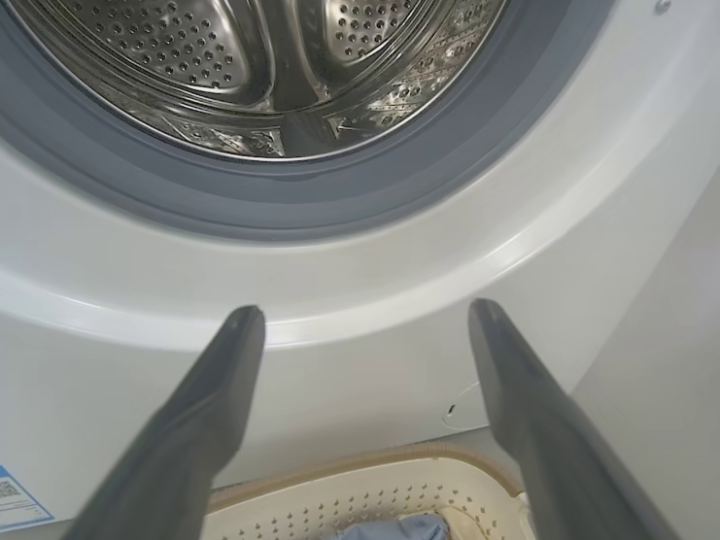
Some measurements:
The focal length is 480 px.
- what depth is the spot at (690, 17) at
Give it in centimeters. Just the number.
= 26.1
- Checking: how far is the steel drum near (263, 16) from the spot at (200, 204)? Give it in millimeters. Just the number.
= 351
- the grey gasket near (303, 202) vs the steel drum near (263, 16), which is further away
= steel drum
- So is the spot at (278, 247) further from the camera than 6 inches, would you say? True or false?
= True
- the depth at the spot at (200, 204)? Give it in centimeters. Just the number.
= 27.2
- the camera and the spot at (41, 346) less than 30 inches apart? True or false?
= True
